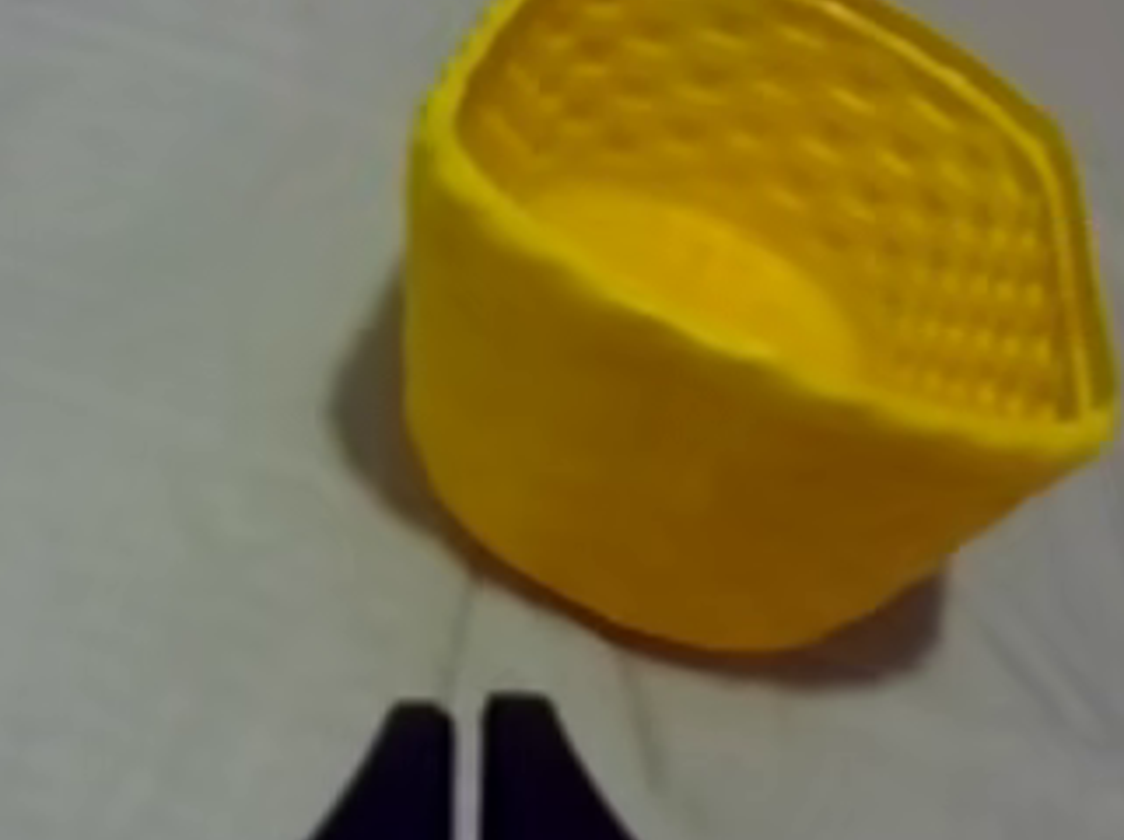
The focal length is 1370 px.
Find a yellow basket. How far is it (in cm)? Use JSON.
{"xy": [856, 288], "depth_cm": 46.2}
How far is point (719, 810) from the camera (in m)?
0.318
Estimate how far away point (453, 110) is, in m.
0.291
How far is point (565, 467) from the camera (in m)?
0.306
